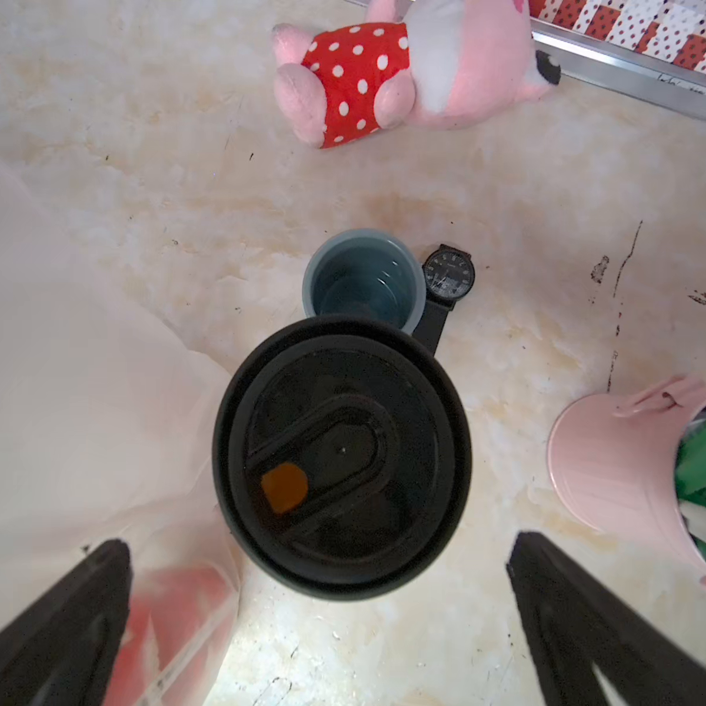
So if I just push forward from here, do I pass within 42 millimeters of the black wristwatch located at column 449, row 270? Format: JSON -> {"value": false}
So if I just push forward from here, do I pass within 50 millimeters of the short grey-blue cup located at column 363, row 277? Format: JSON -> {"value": true}
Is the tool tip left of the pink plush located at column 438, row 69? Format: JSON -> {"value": true}
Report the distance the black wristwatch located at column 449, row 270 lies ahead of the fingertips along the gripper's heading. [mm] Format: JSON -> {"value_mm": 242}
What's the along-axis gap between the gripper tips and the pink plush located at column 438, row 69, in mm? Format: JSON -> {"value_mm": 253}
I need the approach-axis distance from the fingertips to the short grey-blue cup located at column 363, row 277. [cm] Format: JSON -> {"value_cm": 22.1}
